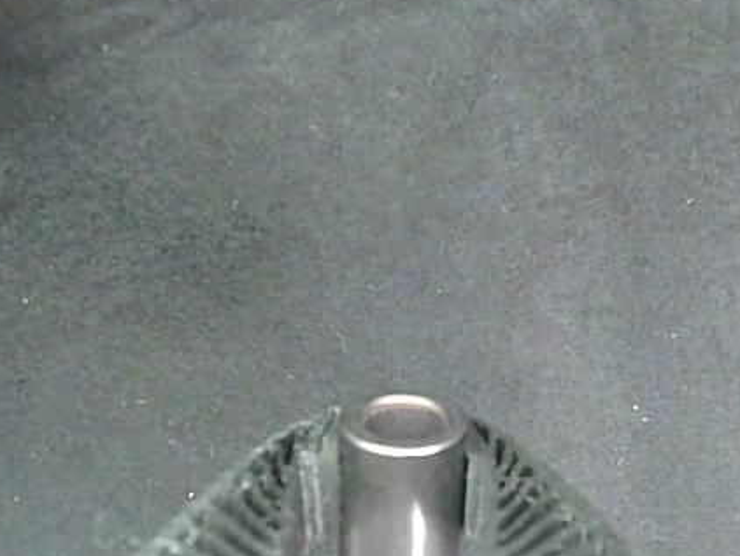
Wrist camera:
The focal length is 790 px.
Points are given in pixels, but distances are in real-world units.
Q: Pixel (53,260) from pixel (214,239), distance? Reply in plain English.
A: Straight line: 3.9 cm.
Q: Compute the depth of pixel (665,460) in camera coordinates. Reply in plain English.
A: Maybe 19.3 cm.
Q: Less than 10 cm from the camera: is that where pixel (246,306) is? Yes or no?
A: no
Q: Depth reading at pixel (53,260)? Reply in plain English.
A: Roughly 19.4 cm from the viewpoint.
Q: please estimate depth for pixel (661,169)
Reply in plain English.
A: 18.1 cm or so.
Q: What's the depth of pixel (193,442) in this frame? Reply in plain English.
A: Roughly 20.0 cm from the viewpoint.
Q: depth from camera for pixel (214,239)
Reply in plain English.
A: 19.1 cm or so.
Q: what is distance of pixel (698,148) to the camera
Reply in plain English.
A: Approximately 18.0 cm.
